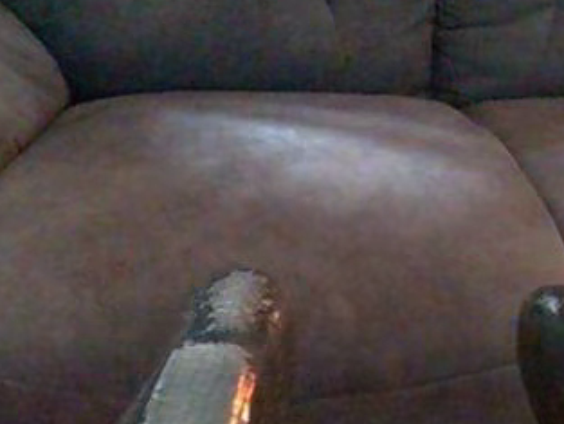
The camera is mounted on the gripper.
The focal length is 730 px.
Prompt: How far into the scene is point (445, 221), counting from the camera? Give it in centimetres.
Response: Measured from the camera, point (445, 221) is 56.2 centimetres away.

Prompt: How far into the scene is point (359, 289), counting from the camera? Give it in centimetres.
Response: Measured from the camera, point (359, 289) is 50.2 centimetres away.

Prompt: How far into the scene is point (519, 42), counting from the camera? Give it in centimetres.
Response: Measured from the camera, point (519, 42) is 91.4 centimetres away.

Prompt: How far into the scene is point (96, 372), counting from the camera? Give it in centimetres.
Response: Measured from the camera, point (96, 372) is 46.9 centimetres away.

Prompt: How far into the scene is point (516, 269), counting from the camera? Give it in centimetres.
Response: Measured from the camera, point (516, 269) is 53.1 centimetres away.

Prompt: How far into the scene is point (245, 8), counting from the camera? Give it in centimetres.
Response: Measured from the camera, point (245, 8) is 89.2 centimetres away.

